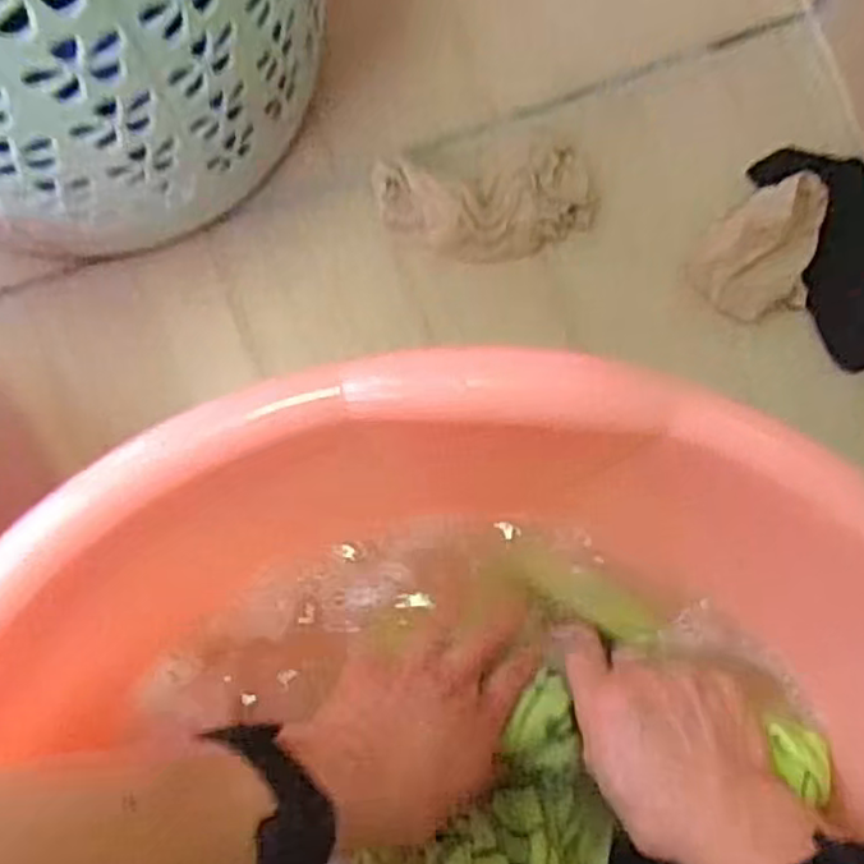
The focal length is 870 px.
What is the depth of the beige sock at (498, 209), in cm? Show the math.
Opposite edges: (381, 218), (596, 195)
True size ≈ 12.4 cm
Size in the image = √((596 - 381)² + (218 - 195)²) = 216 px
Distance from the camera = focal length × true size / size in the image = 870 × 12.4 / 216 = 49.9 cm
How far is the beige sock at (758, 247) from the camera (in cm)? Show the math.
Opposite edges: (757, 188), (757, 322)
True size ≈ 7.5 cm
Size in the image = 322 - 188 = 134 px
Distance from the camera = focal length × true size / size in the image = 870 × 7.5 / 134 = 48.7 cm
